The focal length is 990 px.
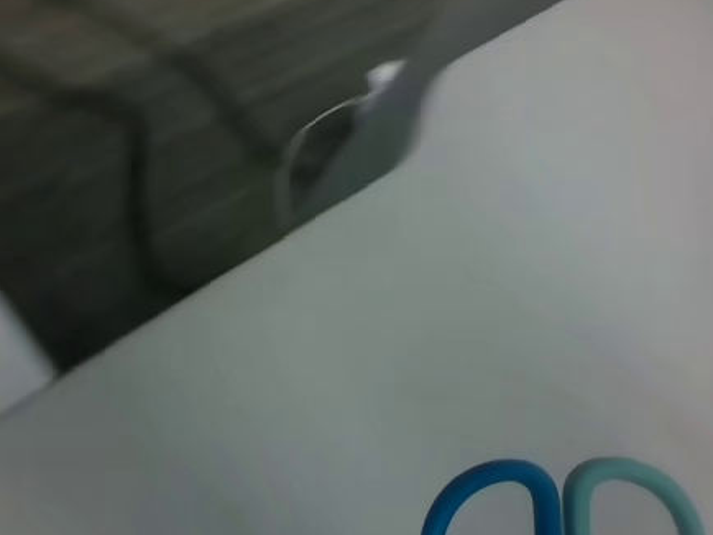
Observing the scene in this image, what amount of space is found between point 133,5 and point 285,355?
49.69 inches

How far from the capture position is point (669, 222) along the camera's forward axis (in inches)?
16.66

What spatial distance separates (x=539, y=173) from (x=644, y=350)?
0.081m

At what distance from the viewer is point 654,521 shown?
348 millimetres

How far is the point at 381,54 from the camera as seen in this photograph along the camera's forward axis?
1637 millimetres

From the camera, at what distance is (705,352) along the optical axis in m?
0.397

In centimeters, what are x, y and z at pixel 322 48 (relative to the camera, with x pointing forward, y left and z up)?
(158.7, 5.3, 34.4)

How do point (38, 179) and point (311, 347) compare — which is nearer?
point (311, 347)

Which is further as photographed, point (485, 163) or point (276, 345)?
point (485, 163)

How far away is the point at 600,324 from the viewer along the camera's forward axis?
381 mm

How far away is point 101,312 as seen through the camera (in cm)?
123.4

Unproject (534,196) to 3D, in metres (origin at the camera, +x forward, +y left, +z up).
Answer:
(0.397, -0.070, 0.028)

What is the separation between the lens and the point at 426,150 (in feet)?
1.257

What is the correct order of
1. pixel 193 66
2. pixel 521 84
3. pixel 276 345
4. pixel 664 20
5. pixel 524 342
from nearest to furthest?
pixel 276 345 → pixel 524 342 → pixel 521 84 → pixel 664 20 → pixel 193 66

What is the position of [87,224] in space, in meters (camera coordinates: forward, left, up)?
(1.284, 0.347, 0.056)

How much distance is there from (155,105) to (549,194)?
3.573 feet

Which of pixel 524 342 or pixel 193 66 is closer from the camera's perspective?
pixel 524 342

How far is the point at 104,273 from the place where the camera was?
1260 mm

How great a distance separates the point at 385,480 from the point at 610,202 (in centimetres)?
16.9

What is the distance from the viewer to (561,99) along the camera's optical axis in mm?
429

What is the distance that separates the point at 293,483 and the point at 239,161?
3.800 feet

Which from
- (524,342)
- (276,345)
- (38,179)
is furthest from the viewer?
(38,179)

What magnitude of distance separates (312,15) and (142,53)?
307 millimetres
